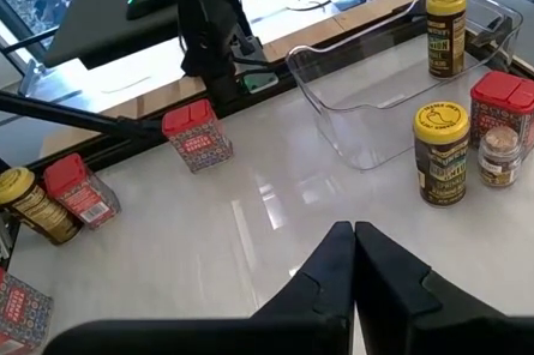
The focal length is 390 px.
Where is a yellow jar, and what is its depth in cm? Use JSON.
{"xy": [442, 151], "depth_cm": 36.0}
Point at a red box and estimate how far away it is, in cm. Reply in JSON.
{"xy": [505, 106], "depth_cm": 38.9}
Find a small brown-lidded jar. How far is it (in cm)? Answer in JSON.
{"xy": [499, 155], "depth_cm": 38.7}
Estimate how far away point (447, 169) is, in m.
0.38
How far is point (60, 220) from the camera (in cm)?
50.3
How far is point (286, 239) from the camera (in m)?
0.44
